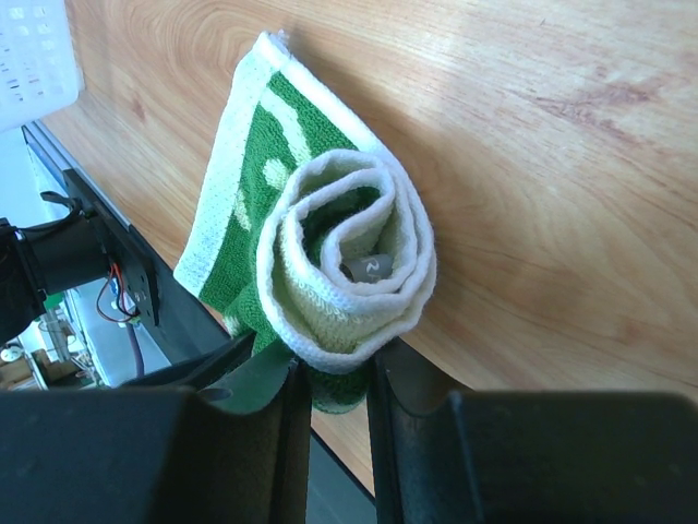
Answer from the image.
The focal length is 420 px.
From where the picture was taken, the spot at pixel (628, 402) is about 33 mm away.
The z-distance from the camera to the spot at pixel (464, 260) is 124 mm.
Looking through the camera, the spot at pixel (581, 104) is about 89 mm away.
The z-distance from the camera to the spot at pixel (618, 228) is 92 mm.
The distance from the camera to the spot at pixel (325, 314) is 103 mm.
